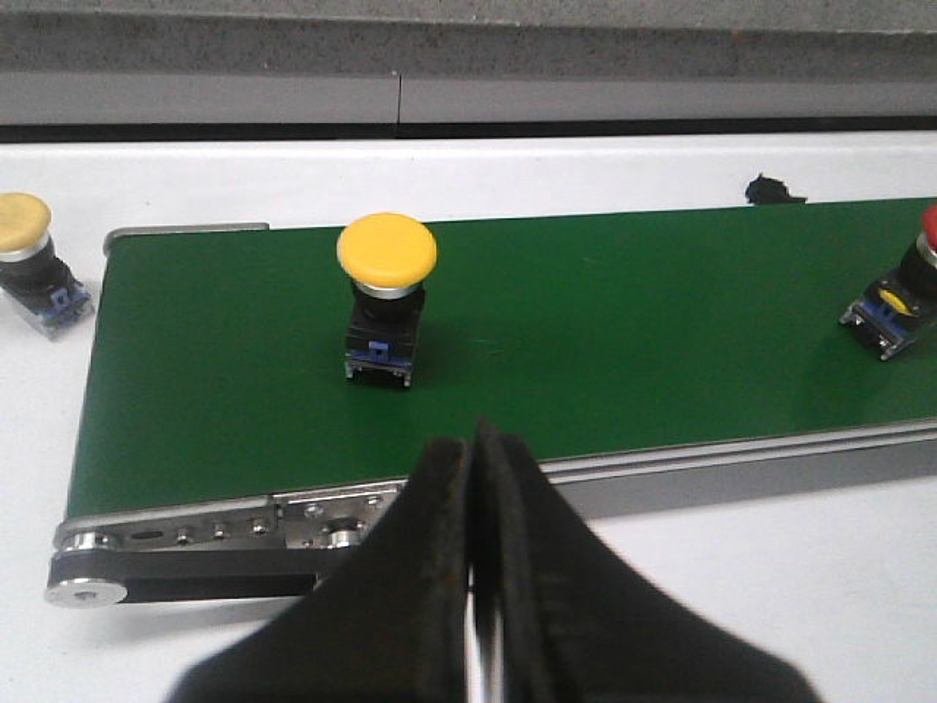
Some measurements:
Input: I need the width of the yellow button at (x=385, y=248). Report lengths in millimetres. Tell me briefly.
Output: 37 mm
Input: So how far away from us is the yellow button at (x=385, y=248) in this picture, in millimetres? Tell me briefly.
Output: 268 mm from the camera.
